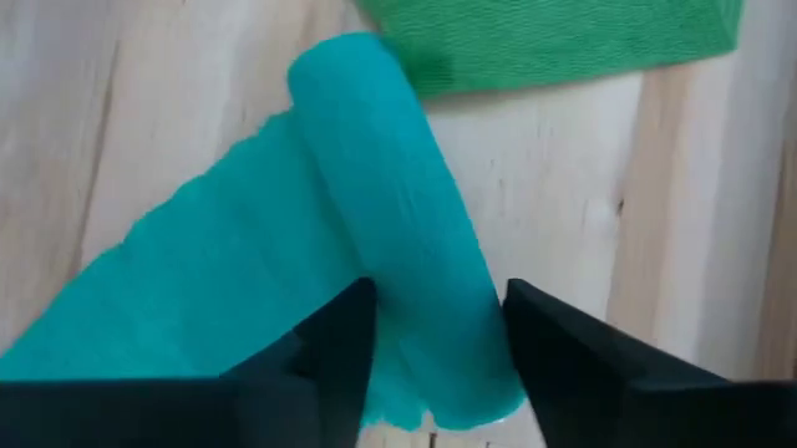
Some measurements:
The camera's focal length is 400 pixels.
Input: distance gripper fingertips→the teal cloth near (325,205) (centimetres)? A rough figure will do.
Output: approx 4 cm
